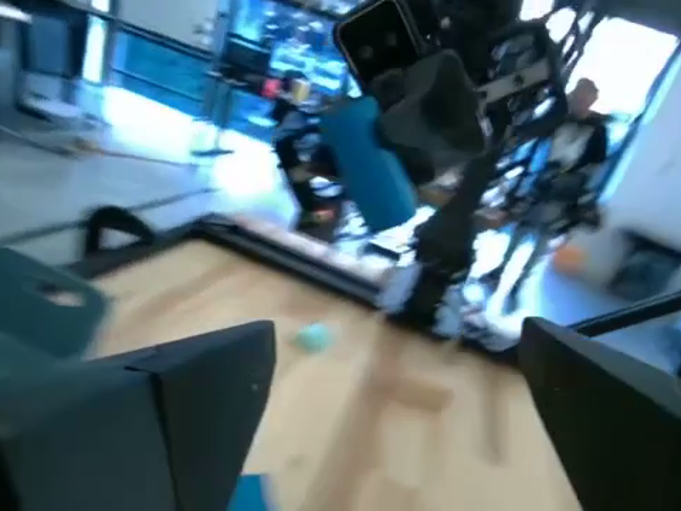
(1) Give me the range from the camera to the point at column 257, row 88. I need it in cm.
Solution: 432.9 cm.
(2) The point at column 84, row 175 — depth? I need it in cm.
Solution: 311.4 cm.
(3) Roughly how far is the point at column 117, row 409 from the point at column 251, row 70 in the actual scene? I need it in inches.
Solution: 184.0 in.
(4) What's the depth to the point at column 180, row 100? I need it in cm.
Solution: 463.8 cm.
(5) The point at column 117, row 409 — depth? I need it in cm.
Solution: 5.5 cm.
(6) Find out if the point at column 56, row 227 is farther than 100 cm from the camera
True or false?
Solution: True.
